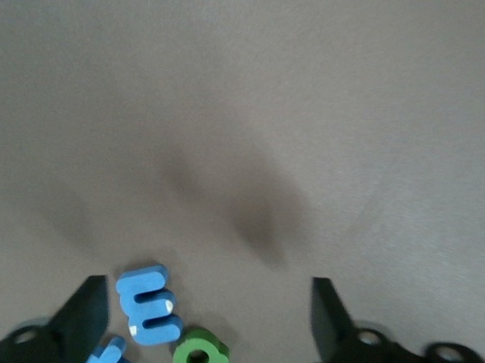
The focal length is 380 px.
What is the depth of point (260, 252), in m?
0.179
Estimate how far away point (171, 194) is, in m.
0.176
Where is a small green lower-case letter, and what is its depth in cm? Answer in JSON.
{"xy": [201, 356], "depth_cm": 18.9}
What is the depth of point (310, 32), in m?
0.163
